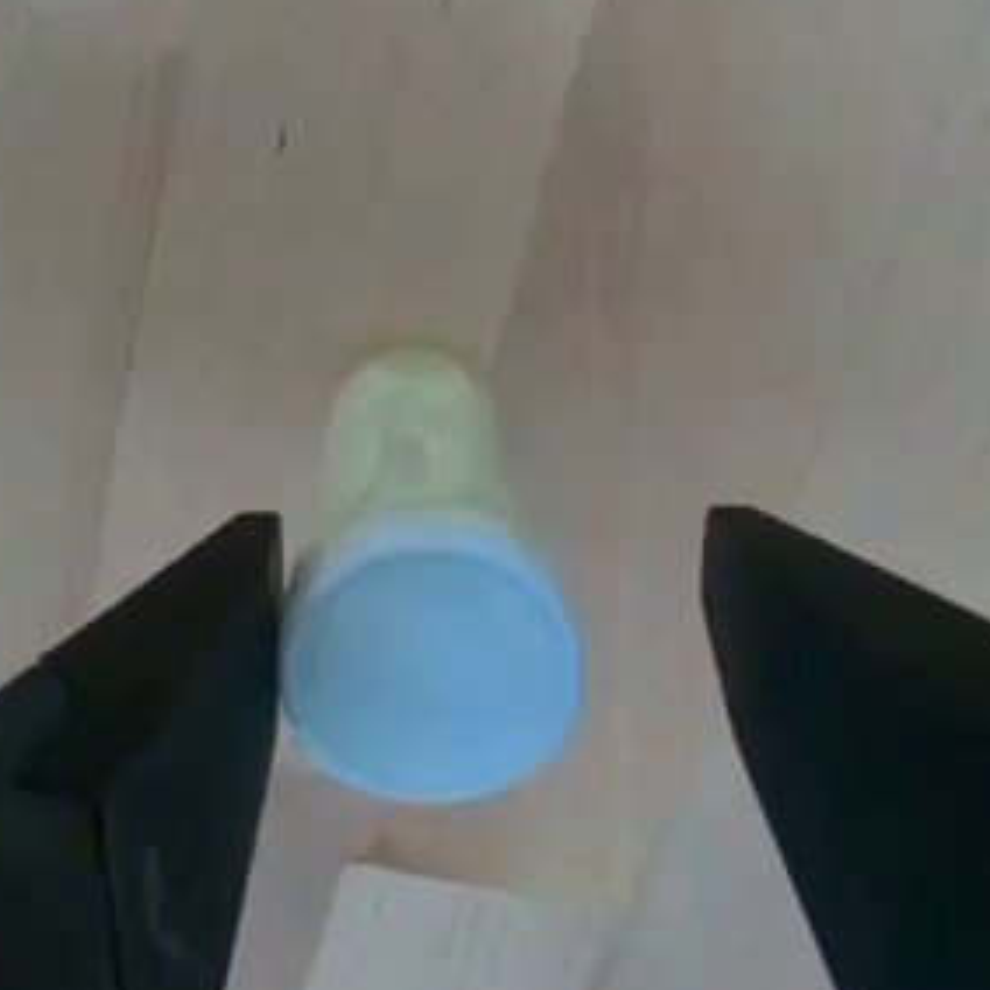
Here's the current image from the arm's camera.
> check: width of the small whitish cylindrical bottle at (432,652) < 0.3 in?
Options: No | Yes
No
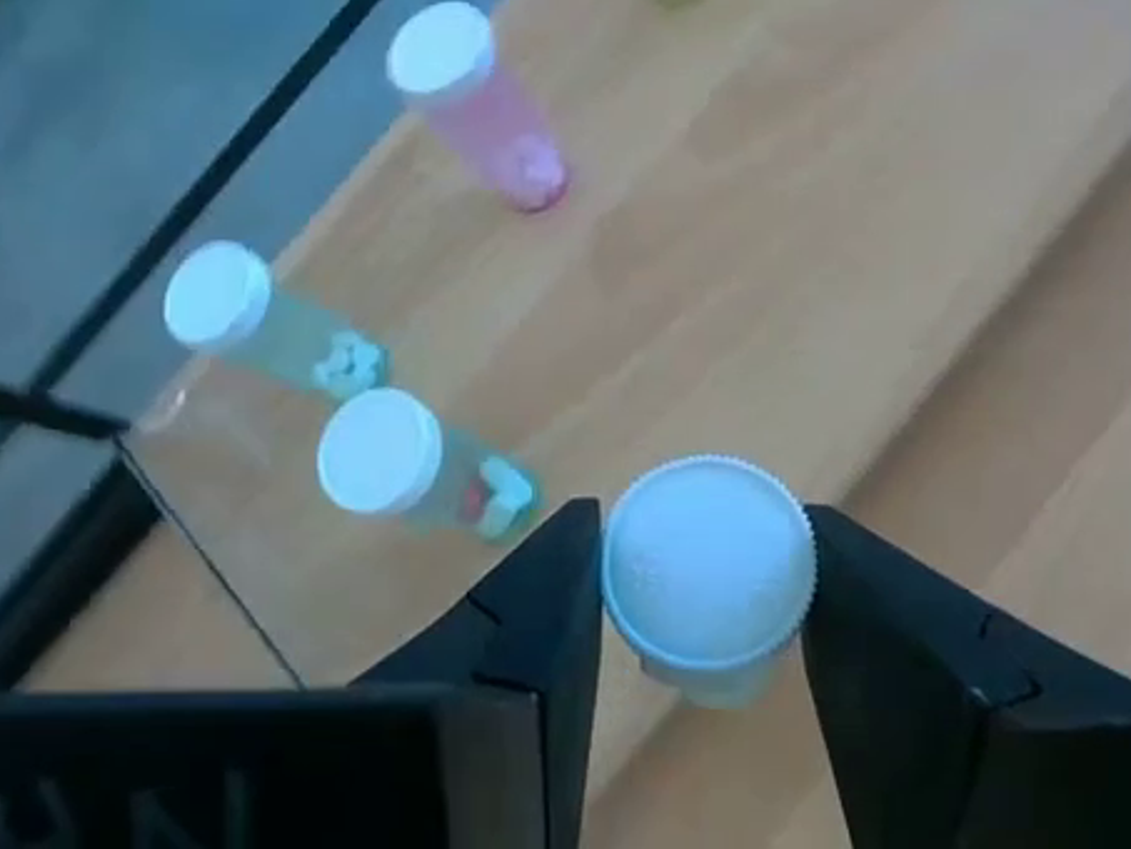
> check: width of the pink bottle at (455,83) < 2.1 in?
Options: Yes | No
Yes
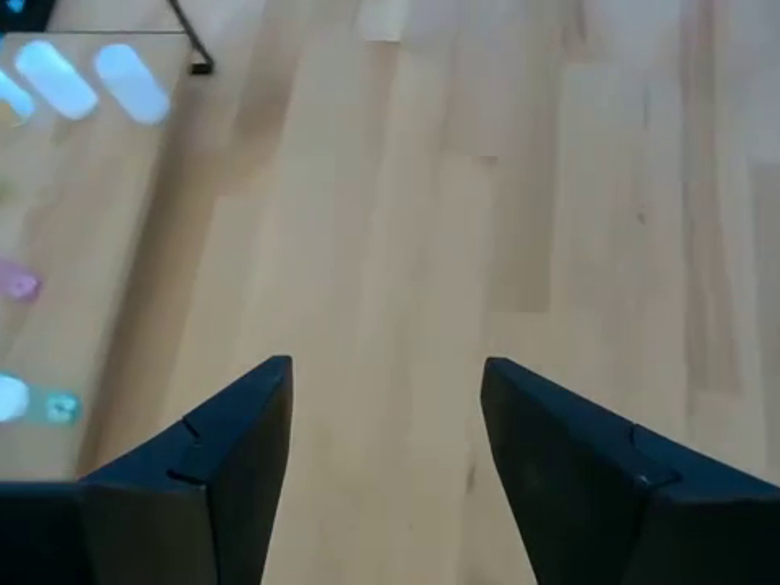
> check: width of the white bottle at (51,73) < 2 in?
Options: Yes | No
Yes
